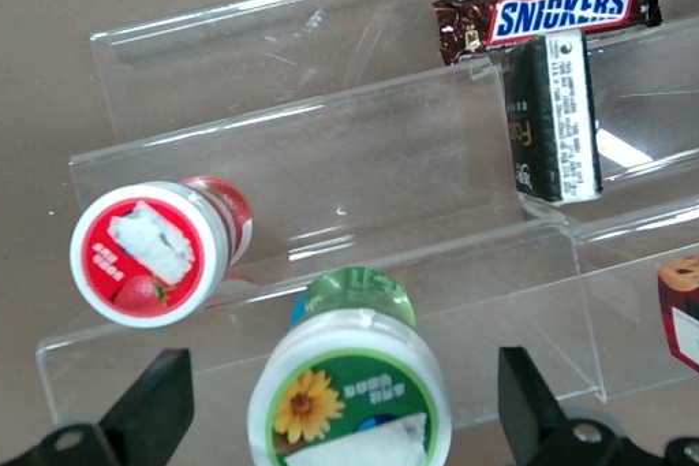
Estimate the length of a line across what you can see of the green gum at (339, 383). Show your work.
True span ≈ 5.0 cm
Edge pixels: (257, 383), (444, 383)
Span in pixels = 444 - 257 = 187 px
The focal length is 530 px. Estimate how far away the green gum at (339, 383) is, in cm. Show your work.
Depth = focal length * true span / span in pixels = 530 * 5.0 / 187 = 14.2 cm
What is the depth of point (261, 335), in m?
0.23
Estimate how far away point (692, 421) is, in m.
0.38
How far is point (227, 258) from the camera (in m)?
0.21
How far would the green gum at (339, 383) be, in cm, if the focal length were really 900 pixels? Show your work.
Depth = focal length * true span / span in pixels = 900 * 5.0 / 187 = 24.1 cm
